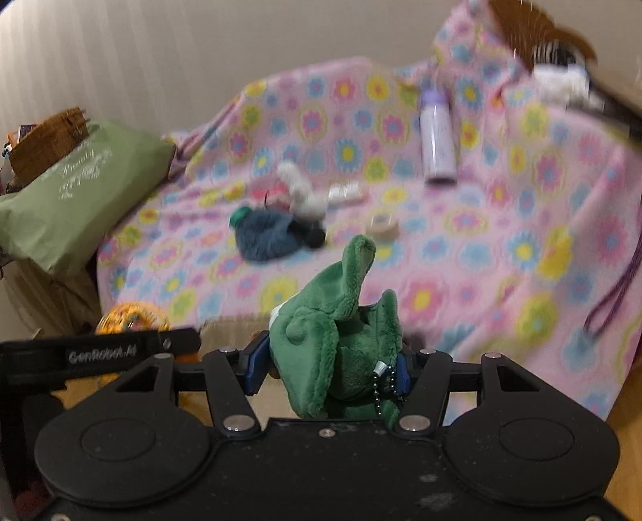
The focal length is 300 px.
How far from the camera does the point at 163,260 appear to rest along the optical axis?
0.502 meters

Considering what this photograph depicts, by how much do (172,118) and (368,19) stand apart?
0.559 meters

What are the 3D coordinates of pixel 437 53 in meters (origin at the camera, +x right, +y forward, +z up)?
(0.213, 0.448, 0.415)

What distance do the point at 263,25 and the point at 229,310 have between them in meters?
0.618

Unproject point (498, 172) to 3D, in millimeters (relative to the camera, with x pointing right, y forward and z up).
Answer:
(274, 412, 150)

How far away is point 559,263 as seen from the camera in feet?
0.727

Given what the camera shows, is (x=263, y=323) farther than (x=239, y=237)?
No

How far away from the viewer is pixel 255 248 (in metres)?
0.434

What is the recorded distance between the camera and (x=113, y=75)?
576 mm

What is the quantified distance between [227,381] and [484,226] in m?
0.405

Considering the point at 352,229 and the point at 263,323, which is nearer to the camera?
the point at 263,323

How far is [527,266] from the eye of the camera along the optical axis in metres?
0.304

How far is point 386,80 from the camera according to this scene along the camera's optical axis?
51.4 cm

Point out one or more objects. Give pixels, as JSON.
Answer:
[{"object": "green plush toy", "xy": [333, 333]}]

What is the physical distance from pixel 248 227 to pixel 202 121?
437 mm

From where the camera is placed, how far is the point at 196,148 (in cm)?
67.3

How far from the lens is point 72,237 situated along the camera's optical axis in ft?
1.357

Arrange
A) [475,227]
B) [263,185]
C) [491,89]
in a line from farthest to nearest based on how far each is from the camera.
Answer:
[263,185] > [491,89] > [475,227]
